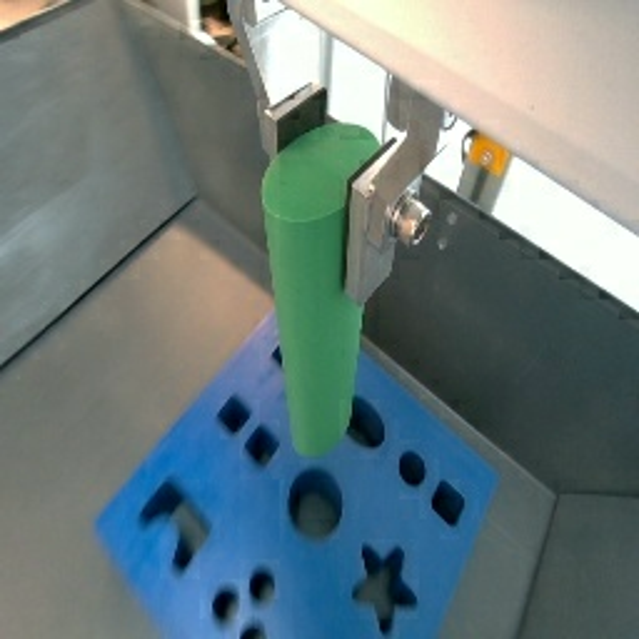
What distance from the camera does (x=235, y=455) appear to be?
0.318m

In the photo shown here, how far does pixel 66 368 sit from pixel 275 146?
0.373m

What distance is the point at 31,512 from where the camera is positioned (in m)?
0.337

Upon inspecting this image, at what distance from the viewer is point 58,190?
430 millimetres

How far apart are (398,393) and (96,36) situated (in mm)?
464

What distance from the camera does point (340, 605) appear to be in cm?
27.2

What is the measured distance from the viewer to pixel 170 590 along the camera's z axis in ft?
0.891

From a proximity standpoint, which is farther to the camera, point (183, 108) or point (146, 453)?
point (183, 108)

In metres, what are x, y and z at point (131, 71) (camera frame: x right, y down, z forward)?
(-0.225, -0.231, 0.479)

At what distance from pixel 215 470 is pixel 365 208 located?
0.248m

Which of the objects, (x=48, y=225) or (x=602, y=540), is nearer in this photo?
(x=602, y=540)

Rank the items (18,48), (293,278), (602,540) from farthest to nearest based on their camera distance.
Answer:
(18,48) > (602,540) > (293,278)

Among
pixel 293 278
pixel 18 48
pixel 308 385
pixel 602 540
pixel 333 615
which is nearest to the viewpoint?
pixel 293 278

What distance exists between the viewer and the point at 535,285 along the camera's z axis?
0.311 meters

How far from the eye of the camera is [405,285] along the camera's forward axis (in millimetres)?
384

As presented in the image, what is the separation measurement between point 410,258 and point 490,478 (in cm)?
16.0

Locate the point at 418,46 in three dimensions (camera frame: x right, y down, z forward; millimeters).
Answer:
(20, -39, 74)

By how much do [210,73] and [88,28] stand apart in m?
0.162

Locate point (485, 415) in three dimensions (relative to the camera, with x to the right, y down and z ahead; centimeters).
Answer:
(17.0, 7.1, 38.0)

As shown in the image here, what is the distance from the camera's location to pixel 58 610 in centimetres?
30.6

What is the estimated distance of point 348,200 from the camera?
0.388ft

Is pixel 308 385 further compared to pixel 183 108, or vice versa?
pixel 183 108

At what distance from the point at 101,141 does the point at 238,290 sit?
8.31 inches
